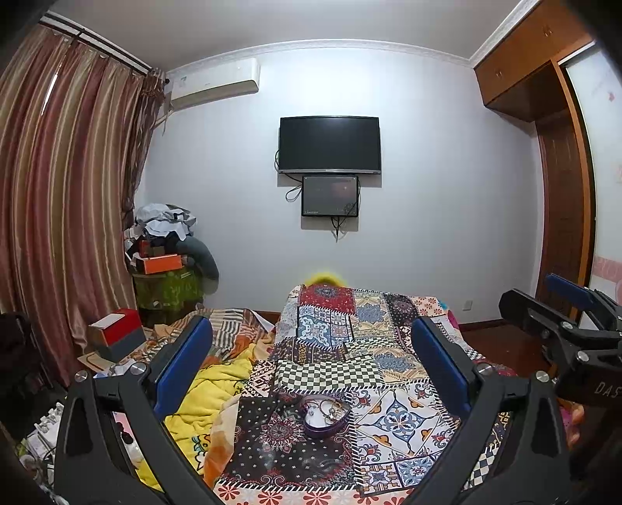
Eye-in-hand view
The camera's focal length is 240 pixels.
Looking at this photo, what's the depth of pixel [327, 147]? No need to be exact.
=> 5 feet
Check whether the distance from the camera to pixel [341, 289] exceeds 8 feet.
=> no
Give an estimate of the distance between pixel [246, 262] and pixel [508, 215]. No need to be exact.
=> 8 feet
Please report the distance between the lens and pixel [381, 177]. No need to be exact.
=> 5 feet
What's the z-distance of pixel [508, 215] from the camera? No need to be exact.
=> 5 feet
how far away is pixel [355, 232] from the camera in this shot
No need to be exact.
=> 6 feet
